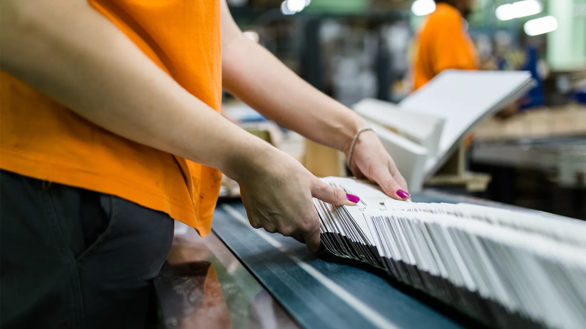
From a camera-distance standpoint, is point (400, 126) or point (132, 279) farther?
point (400, 126)

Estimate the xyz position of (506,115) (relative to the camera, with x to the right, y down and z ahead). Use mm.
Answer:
(1465, -337, 2799)

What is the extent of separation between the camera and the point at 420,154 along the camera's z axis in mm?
1129

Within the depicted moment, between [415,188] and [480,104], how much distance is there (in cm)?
40

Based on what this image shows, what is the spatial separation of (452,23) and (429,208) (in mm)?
1952

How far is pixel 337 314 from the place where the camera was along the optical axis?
1.44 ft

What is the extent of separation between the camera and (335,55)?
4.17m

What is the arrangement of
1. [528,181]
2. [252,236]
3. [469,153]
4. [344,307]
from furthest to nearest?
[528,181], [469,153], [252,236], [344,307]

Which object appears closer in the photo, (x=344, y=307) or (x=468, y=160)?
(x=344, y=307)

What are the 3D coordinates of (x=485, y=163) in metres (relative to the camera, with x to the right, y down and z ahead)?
(1.39, -0.01, 2.95)

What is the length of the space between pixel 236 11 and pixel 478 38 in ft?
9.22

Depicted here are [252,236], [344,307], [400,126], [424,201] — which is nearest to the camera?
[344,307]

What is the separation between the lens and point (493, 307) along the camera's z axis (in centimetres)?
39

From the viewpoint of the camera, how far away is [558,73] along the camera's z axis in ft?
11.3

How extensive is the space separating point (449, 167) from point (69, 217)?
147cm

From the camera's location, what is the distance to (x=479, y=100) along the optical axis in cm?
138

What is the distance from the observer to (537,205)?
3559mm

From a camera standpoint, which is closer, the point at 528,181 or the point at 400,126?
the point at 400,126

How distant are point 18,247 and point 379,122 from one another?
1.16 meters

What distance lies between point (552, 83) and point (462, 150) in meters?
2.69

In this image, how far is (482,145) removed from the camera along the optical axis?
9.16 ft

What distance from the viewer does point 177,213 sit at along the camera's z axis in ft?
1.81

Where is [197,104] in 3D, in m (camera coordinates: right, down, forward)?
(-0.12, -0.07, 0.49)
